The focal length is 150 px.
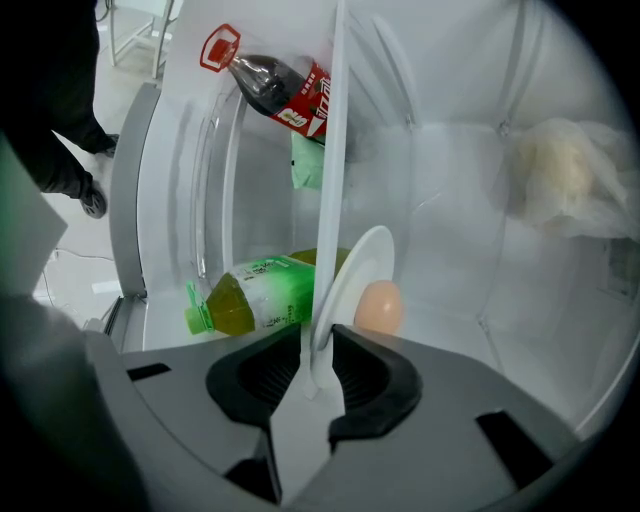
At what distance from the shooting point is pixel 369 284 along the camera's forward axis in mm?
135

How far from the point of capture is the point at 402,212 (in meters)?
0.291

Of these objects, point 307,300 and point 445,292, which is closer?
point 307,300

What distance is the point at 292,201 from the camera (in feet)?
1.412

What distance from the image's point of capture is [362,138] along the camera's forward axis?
1.007ft

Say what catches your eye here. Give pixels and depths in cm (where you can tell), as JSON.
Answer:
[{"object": "loose egg", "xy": [379, 305]}, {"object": "plate", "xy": [362, 271], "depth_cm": 13.0}]

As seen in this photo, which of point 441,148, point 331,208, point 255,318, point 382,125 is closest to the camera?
point 331,208

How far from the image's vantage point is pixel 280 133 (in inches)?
14.04

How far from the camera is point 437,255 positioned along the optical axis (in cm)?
25.8

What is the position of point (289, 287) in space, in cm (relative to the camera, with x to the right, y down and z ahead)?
(-3.4, 3.9, 16.9)

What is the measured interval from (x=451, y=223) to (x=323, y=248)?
0.953ft

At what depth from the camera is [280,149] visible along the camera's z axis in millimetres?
370

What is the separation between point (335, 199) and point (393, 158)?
29.8cm

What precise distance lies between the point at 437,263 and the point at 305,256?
0.262 metres

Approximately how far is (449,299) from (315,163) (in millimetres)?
374

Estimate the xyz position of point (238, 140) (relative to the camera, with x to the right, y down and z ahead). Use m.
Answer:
(-0.112, -0.156, 0.165)

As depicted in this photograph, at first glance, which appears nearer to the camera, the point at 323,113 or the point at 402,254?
the point at 323,113

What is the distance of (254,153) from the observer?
0.331 m
